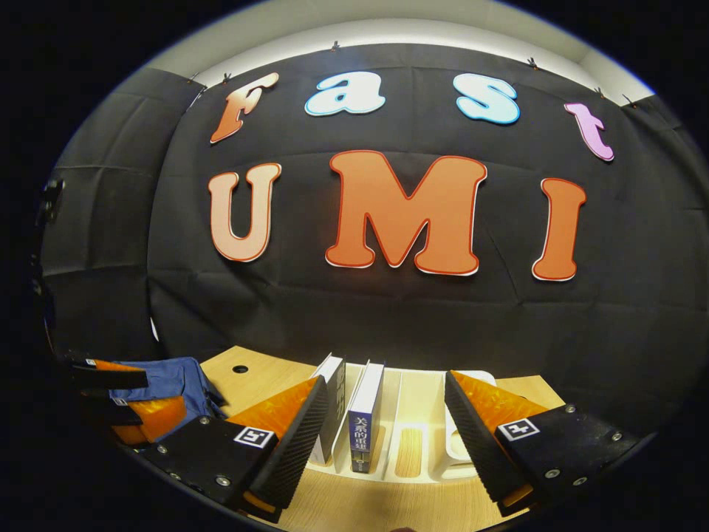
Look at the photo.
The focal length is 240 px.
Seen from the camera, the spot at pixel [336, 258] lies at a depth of 21 inches.
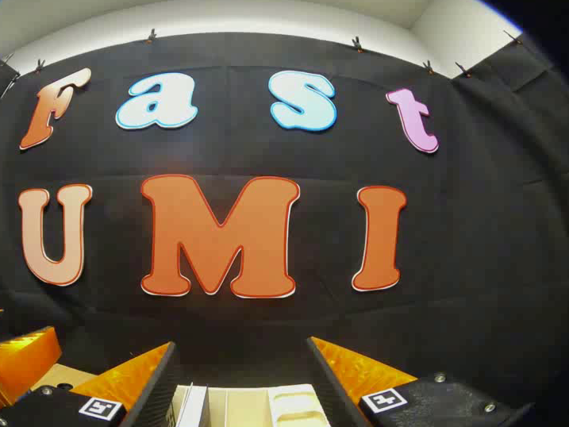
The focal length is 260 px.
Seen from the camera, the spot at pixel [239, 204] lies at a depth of 21 inches.
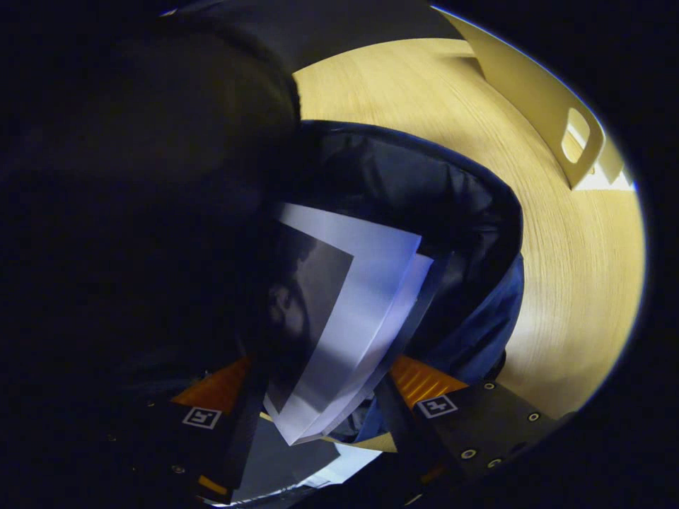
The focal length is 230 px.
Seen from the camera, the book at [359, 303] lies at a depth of 3 inches.
